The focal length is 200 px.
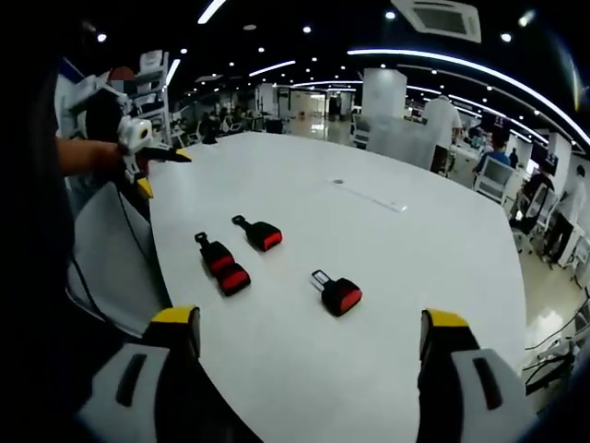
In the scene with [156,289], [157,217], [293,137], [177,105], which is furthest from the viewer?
[177,105]

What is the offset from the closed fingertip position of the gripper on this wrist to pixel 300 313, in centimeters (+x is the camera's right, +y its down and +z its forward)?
(-0.5, 6.8, 14.5)

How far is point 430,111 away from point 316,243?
9.099 ft

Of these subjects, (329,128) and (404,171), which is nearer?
(404,171)

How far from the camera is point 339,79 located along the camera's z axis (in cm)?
507.9

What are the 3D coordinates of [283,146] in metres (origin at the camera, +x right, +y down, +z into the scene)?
(-0.122, -0.529, 1.215)

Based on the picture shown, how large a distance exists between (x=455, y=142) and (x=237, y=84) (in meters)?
6.620

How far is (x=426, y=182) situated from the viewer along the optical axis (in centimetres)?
76.7

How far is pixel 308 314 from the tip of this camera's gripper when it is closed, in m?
0.160

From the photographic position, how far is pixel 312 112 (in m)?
5.532

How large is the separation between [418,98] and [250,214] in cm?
692.2

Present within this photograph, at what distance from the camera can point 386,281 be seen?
31.8cm

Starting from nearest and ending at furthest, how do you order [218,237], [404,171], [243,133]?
[218,237] < [404,171] < [243,133]

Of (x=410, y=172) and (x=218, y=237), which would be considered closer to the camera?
(x=218, y=237)

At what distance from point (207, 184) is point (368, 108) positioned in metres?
5.130

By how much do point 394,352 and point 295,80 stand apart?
7.640 meters

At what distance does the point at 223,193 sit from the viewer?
61.3 cm

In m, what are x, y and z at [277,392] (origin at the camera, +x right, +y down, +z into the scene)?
(-0.030, 0.201, 0.169)

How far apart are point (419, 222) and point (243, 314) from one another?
492mm

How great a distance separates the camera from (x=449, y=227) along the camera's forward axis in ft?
1.512

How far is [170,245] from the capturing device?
0.386 m

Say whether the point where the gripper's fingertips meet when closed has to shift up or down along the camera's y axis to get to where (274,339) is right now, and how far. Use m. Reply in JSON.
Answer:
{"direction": "down", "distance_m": 0.093}

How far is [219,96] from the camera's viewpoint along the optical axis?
16.757ft

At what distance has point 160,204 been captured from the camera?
56.1 centimetres

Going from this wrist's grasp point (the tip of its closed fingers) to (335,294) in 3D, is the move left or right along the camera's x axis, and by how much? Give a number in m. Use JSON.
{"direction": "right", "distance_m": 0.044}

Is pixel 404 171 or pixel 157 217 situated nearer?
pixel 157 217

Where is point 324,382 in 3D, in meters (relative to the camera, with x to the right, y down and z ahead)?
(0.027, 0.193, 0.182)
